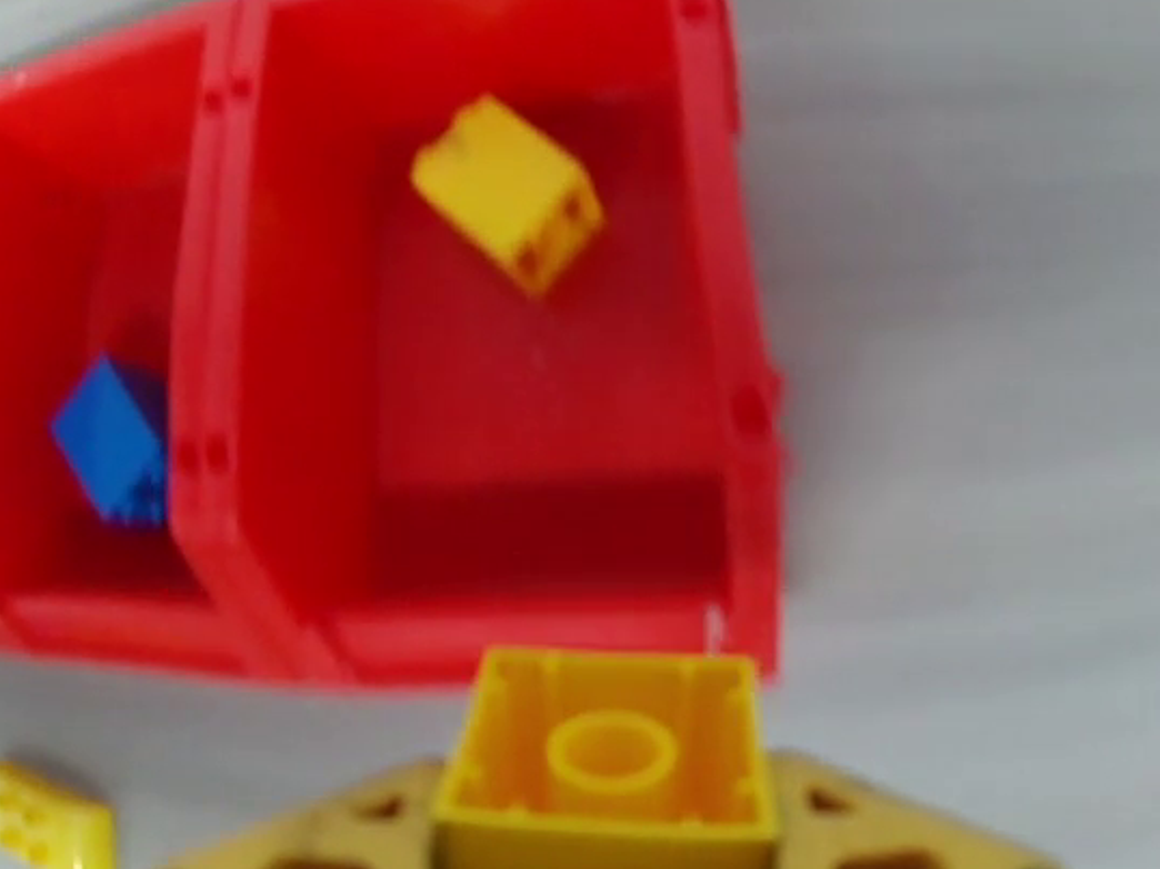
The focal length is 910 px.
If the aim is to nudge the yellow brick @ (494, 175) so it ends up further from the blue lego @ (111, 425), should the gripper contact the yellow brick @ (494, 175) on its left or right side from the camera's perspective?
Left.
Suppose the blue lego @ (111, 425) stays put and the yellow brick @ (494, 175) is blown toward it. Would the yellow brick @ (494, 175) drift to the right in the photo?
No.
